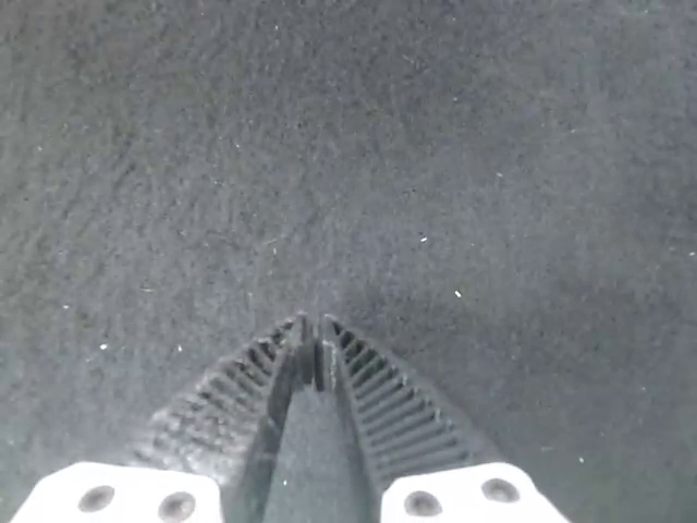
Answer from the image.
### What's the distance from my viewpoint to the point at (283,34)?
Approx. 14.9 cm

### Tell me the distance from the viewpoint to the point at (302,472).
Approx. 13.8 cm

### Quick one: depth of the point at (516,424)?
Approx. 14.0 cm

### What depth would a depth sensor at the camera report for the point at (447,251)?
Approx. 14.4 cm

